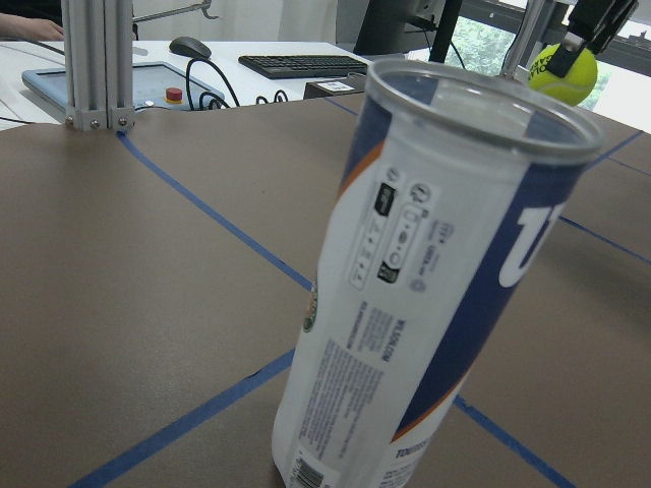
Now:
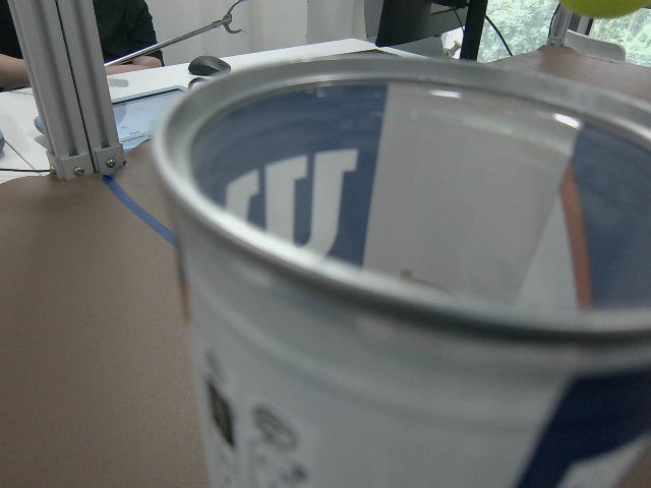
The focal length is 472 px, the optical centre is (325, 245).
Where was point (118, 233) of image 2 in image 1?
[135, 180]
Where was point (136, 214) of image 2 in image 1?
[149, 167]
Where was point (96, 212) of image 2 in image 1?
[112, 162]
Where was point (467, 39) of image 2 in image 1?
[433, 58]
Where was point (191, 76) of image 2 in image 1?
[173, 56]
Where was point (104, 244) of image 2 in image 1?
[124, 188]
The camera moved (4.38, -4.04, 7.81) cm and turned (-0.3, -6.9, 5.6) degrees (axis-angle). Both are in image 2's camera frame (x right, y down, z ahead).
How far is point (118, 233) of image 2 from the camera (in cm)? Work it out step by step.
Match in image 1: (135, 180)
Lens distortion: small
With the camera's turn undone = (135, 180) rotated by (0.3, 6.9, -5.6) degrees = (193, 196)
Disparity in x = 193 - 118 = 75 px
Pixels from centre = 193 - 325 = -132 px
Depth = (focal length * move right - pixels from centre * move ahead) / disparity = (472 * 4.38 - (-132) * 7.81) / 75 = (2067.36 - (-1030.92)) / 75 = 3098.28 / 75 = 41.3 cm
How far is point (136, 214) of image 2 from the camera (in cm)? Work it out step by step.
Match in image 1: (149, 167)
Lens distortion: small
With the camera's turn undone = (149, 167) rotated by (0.3, 6.9, -5.6) degrees = (205, 182)
Disparity in x = 205 - 136 = 69 px
Pixels from centre = 205 - 325 = -120 px
Depth = (focal length * move right - pixels from centre * move ahead) / disparity = (472 * 4.38 - (-120) * 7.81) / 69 = (2067.36 - (-937.2)) / 69 = 3004.56 / 69 = 43.5 cm
